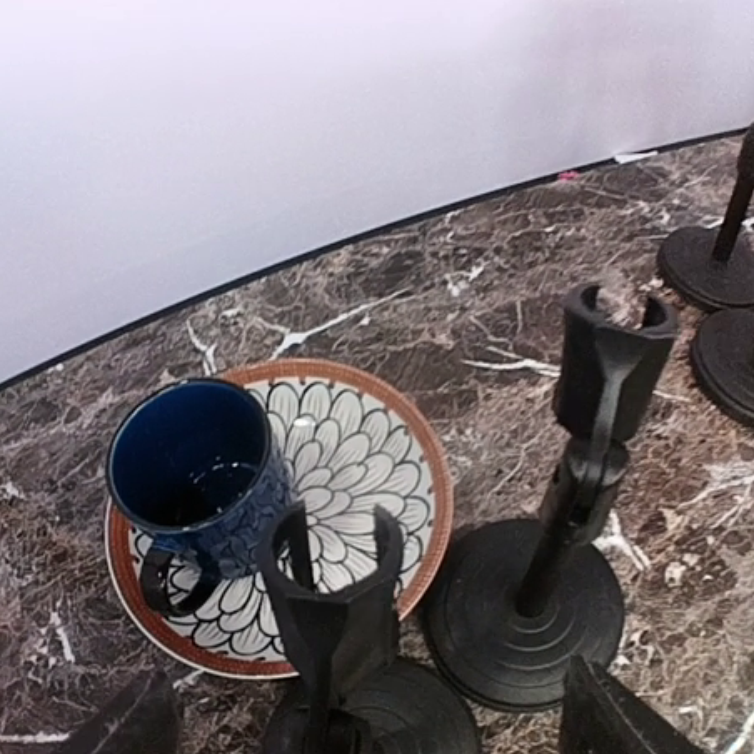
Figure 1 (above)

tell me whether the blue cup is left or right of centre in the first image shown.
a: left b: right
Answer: a
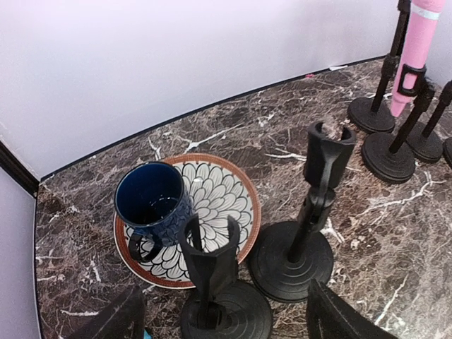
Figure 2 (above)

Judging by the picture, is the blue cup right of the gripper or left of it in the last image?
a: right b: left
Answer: b
